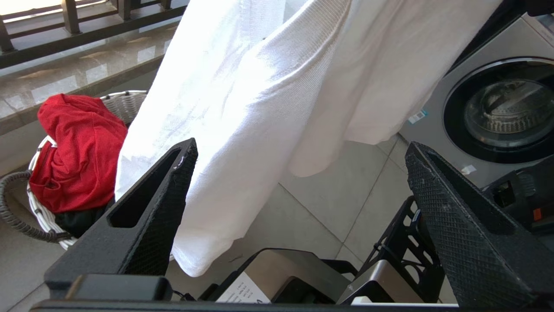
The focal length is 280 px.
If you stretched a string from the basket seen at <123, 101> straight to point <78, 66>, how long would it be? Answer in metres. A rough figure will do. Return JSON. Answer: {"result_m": 0.16}
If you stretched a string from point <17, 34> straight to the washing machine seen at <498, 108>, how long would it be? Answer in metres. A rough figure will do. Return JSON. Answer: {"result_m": 1.75}
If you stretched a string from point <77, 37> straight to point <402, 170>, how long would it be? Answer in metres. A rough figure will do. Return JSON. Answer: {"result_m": 1.41}
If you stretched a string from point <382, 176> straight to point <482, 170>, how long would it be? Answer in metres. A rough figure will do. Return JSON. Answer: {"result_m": 0.54}
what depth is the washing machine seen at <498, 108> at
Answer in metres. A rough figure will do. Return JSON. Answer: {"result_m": 1.34}
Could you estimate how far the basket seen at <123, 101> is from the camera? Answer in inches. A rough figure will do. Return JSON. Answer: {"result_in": 24}
